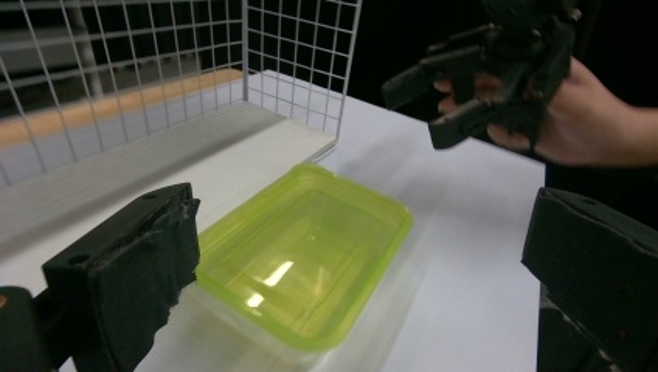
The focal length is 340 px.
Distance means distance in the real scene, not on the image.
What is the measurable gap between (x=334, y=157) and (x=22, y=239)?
0.297 metres

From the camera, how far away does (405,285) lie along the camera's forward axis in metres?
0.271

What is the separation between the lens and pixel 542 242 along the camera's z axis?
83 millimetres

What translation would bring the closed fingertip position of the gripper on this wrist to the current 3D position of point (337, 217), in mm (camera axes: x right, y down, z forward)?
(-2, 21, 193)

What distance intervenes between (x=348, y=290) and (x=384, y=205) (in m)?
0.073

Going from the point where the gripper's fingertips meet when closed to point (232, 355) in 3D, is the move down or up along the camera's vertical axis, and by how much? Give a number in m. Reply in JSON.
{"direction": "down", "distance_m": 0.097}

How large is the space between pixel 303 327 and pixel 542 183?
379 millimetres

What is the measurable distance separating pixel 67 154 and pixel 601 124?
0.462 m

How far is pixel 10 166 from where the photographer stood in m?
0.284

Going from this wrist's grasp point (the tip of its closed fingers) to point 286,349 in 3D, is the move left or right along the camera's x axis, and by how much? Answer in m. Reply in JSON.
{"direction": "left", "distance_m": 0.037}

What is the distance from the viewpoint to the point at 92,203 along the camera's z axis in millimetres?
273

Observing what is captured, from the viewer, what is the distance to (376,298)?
0.257m

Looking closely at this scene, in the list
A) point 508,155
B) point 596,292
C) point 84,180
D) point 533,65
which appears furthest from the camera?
point 508,155

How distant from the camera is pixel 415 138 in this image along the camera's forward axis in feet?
1.622

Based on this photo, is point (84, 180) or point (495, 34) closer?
point (495, 34)

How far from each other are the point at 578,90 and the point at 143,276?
0.302 m

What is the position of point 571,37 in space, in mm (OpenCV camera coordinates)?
(168, -103, 232)

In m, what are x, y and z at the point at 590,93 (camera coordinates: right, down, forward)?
(0.197, -0.070, 0.252)

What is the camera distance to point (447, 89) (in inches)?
11.58

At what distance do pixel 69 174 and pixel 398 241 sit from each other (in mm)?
291

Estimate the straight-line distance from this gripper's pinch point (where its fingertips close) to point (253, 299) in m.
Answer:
0.159

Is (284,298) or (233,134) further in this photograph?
(233,134)

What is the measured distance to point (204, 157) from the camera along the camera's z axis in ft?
1.151

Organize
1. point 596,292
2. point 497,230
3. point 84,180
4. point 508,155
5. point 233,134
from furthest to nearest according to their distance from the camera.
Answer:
1. point 508,155
2. point 233,134
3. point 497,230
4. point 84,180
5. point 596,292

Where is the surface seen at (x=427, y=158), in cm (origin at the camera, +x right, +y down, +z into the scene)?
(13.1, -3.7, 45.0)

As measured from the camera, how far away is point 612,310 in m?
0.066
